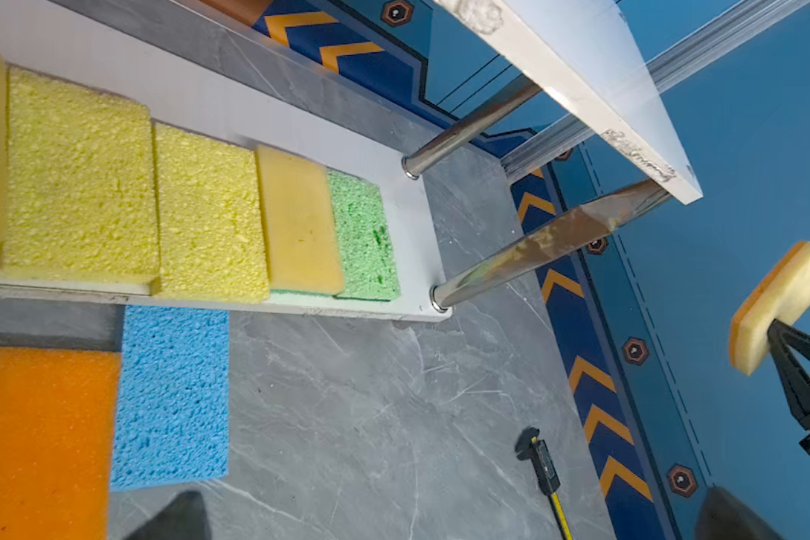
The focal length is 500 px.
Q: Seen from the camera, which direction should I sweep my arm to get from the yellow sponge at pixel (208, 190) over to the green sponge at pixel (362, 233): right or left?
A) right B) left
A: A
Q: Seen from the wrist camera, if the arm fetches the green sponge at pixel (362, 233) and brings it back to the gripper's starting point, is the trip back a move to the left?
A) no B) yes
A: A
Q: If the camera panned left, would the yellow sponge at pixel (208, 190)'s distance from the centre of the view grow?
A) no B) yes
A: A
